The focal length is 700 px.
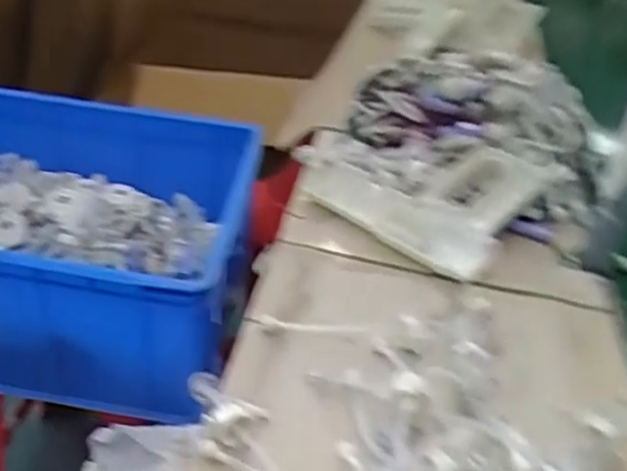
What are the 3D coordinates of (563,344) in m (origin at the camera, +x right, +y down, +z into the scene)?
(0.223, 0.098, 0.649)

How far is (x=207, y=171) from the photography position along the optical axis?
1063 mm

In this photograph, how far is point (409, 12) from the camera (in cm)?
136.3

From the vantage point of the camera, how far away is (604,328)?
2.216 ft

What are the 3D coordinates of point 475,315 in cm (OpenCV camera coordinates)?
(15.1, 7.6, 67.2)

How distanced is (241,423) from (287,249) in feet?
0.851

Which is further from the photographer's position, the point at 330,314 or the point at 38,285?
the point at 38,285

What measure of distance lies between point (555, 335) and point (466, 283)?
0.319 feet

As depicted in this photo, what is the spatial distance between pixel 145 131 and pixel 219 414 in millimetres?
630

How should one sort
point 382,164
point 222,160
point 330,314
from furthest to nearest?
point 222,160, point 382,164, point 330,314

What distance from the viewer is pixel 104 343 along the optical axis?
2.596 feet

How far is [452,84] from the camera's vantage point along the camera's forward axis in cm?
89.0

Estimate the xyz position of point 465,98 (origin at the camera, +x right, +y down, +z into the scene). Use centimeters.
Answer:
(18.3, -16.6, 87.9)

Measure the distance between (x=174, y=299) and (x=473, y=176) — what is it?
0.352 m

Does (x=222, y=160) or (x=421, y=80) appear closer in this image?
(x=421, y=80)

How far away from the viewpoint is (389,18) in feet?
4.441

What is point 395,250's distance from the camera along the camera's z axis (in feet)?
2.423

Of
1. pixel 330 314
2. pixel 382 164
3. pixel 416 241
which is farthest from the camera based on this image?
pixel 382 164

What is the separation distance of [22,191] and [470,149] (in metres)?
0.610

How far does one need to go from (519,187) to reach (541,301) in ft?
0.442

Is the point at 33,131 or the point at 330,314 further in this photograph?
the point at 33,131

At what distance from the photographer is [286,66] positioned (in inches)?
79.26

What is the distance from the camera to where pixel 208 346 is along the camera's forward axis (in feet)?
2.545
